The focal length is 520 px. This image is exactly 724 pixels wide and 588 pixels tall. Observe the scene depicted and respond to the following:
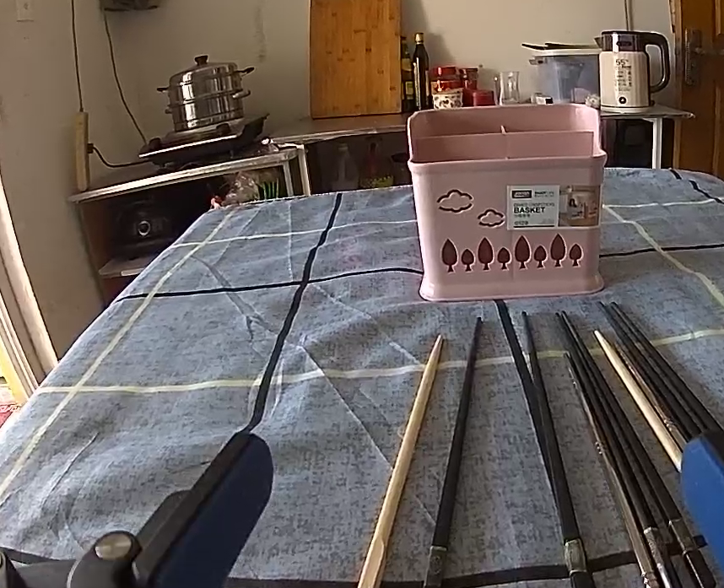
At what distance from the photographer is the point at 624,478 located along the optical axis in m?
0.21

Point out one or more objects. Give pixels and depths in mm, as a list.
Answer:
- steamer pot [208,99]: 1419 mm
- pink utensil basket [509,207]: 365 mm
- blue checked cloth [245,385]: 330 mm

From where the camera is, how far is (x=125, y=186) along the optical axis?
4.499 feet

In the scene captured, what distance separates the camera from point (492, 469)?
0.760 ft

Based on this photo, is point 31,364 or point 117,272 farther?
point 117,272

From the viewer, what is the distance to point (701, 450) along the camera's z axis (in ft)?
0.28

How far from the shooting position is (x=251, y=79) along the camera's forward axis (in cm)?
170.3

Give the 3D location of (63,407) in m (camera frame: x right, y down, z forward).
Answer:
(-0.224, 0.080, 0.332)

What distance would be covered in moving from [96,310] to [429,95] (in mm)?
1281

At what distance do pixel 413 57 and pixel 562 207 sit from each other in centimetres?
143.0

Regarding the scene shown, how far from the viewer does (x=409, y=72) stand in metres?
1.61

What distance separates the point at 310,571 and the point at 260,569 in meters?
0.02

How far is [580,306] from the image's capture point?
0.36 m

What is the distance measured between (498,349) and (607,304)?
0.10m

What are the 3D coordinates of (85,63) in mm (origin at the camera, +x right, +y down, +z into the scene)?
(-928, -711, 1384)

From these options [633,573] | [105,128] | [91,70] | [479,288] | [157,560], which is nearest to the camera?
[157,560]

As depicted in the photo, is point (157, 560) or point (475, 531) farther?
point (475, 531)

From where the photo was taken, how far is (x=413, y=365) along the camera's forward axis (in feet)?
1.06
